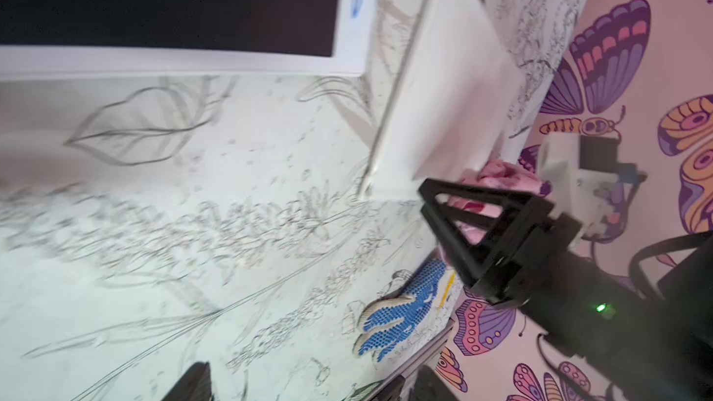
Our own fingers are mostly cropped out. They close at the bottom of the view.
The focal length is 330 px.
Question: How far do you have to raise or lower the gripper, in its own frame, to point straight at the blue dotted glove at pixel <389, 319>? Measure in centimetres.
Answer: Down by 17.9 centimetres.

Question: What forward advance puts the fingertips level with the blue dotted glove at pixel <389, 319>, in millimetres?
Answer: 193 millimetres.

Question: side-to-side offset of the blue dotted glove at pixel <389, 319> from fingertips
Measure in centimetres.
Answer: Right by 8.0 centimetres.

